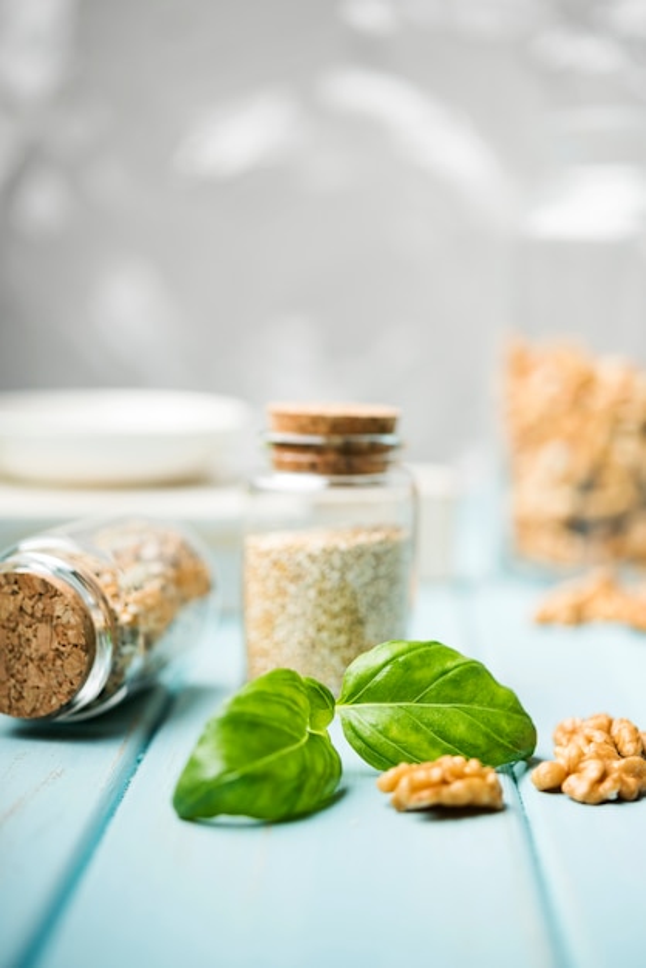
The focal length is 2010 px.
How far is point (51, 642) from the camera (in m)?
0.51
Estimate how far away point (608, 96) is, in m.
0.82
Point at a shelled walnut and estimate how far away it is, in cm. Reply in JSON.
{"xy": [442, 784], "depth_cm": 46.6}
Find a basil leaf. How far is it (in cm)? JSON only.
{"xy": [430, 707], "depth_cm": 48.6}
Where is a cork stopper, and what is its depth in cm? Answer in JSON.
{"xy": [333, 438], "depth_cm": 55.0}
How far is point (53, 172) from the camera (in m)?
0.82
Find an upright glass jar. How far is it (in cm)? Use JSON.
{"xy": [326, 540], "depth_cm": 54.9}
